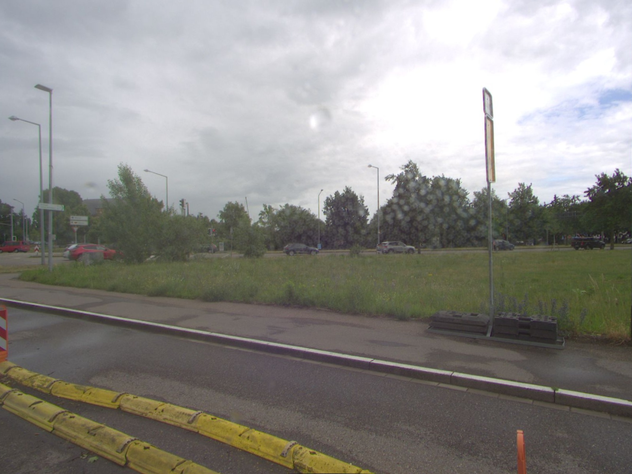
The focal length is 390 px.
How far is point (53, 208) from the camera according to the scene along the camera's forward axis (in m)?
17.8

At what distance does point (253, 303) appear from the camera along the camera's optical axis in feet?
29.8

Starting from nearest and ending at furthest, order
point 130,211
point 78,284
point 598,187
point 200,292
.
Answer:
point 200,292 → point 78,284 → point 130,211 → point 598,187

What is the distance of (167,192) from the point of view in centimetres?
5059

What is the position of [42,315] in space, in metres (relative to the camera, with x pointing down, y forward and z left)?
(1.70, 8.92, 6.14)

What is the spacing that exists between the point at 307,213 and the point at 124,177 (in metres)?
43.4

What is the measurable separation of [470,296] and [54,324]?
8.76 m

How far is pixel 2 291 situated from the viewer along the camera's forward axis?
1247 cm

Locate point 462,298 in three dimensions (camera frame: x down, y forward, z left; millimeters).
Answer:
(1361, 8872, -3418)

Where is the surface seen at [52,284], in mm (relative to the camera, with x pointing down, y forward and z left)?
(1629, 13998, 9290)

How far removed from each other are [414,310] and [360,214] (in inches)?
2457

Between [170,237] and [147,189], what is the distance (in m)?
3.34

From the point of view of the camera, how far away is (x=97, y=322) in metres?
7.96

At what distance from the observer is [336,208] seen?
70.5 metres

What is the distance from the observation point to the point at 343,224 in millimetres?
68557

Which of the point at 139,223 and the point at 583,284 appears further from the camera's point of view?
the point at 139,223

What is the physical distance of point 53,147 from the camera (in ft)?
58.9

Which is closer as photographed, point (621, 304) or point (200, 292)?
point (621, 304)

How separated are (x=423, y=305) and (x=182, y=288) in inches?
276

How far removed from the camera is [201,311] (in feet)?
27.4

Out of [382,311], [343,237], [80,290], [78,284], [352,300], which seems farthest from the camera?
[343,237]

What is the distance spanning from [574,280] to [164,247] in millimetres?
21980

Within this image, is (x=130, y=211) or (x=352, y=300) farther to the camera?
(x=130, y=211)
